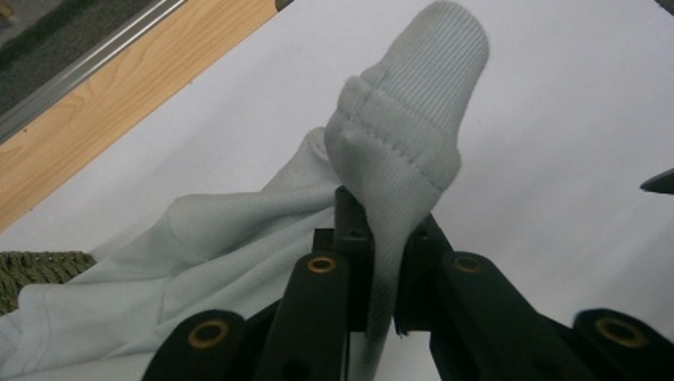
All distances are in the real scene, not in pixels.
Point <382, 113> from point <649, 253>, distance? Round it. 34 cm.
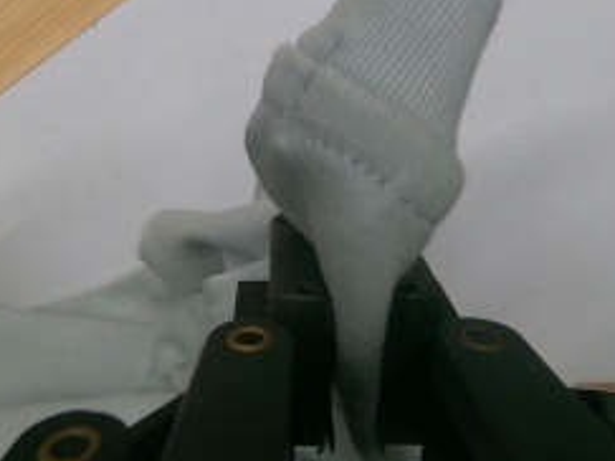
Point <560, 452> from point <601, 94>, distance? Round it. 35 cm.
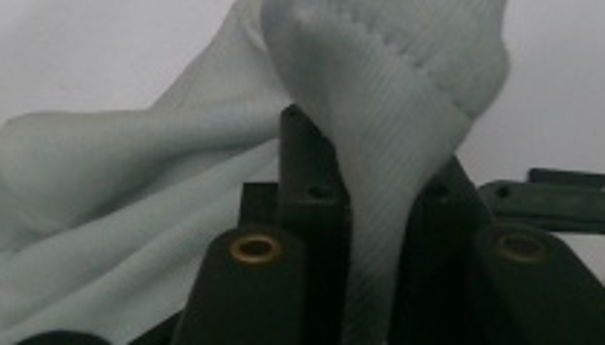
Point <18, 56> from point <209, 195>, distance? Round it. 22 cm.
